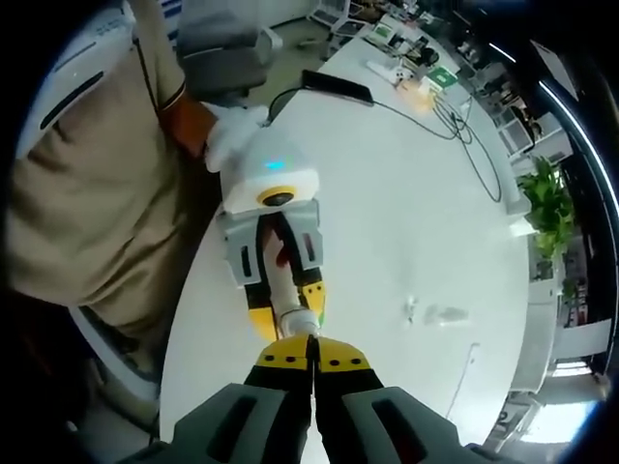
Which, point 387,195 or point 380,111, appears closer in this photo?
point 387,195

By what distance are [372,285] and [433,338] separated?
17.5 centimetres

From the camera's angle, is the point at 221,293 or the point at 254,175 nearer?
the point at 254,175

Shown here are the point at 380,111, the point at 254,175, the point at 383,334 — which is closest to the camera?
the point at 254,175

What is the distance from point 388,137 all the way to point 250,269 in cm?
36.2

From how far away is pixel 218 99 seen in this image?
31.46 inches

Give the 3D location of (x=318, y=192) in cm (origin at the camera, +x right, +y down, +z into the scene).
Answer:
(0.1, -6.3, 27.7)

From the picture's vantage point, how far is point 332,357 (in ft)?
0.261

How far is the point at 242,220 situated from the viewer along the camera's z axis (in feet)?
0.562

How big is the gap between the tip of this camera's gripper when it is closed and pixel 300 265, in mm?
70

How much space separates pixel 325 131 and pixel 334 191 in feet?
0.374

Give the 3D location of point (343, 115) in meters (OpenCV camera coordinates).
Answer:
(0.049, -0.233, 0.336)

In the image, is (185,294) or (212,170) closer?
(212,170)

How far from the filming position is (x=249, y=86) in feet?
2.398

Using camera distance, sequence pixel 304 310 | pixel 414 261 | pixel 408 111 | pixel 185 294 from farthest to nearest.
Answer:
1. pixel 408 111
2. pixel 414 261
3. pixel 185 294
4. pixel 304 310

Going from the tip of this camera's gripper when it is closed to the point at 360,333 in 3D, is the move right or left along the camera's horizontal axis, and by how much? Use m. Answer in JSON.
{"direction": "right", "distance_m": 0.046}

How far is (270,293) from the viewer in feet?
0.566

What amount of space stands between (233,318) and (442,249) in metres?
0.369

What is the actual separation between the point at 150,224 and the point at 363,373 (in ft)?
0.883

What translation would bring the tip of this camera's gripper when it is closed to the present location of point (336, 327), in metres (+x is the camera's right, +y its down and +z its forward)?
(0.012, 0.057, 0.116)

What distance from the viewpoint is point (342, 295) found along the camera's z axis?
256 mm

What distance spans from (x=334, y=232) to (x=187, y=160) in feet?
0.856

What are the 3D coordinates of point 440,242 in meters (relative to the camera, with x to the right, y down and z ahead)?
(0.237, 0.006, 0.347)

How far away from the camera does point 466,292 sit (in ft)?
1.156

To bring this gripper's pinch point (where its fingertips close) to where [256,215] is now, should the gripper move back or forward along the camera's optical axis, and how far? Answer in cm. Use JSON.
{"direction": "forward", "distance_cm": 4.5}

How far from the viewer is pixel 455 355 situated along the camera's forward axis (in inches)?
12.14

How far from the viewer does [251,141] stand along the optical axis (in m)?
0.120
